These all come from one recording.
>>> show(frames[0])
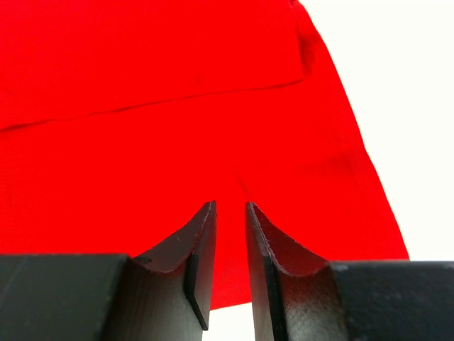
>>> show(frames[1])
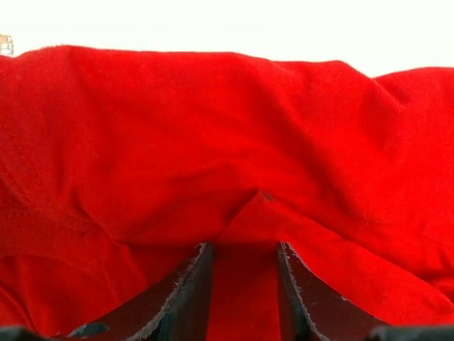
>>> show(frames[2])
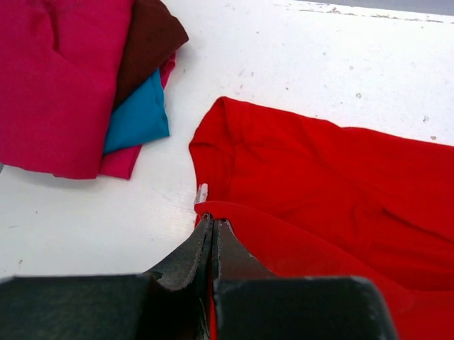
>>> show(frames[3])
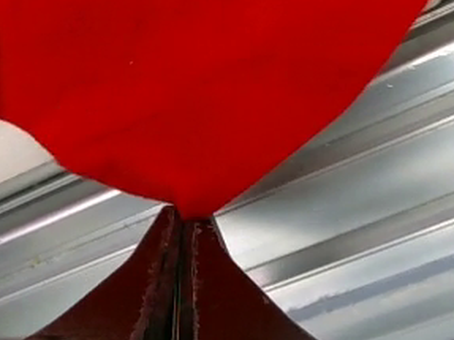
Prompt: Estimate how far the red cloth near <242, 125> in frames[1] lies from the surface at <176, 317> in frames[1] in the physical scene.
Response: 9.0 cm.

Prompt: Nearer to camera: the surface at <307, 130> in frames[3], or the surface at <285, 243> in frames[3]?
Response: The surface at <307, 130> in frames[3].

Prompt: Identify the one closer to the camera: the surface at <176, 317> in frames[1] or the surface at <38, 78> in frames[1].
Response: The surface at <176, 317> in frames[1].

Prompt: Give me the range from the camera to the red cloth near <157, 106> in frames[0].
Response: 22.9 cm.

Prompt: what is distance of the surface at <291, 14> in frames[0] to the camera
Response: 19.8 cm.

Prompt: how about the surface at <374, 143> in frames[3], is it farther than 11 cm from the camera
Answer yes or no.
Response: Yes.

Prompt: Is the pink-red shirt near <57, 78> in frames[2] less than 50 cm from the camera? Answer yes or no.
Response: Yes.

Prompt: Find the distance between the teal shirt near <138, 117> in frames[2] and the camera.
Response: 35.4 cm.

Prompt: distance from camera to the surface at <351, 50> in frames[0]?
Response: 20.3 cm.

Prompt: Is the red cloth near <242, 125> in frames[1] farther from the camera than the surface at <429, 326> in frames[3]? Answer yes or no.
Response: No.

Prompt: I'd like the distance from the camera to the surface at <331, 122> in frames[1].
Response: 15.8 cm.

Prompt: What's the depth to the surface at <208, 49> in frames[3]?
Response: 13.8 cm.

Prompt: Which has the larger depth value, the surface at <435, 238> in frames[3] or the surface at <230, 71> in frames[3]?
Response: The surface at <435, 238> in frames[3].

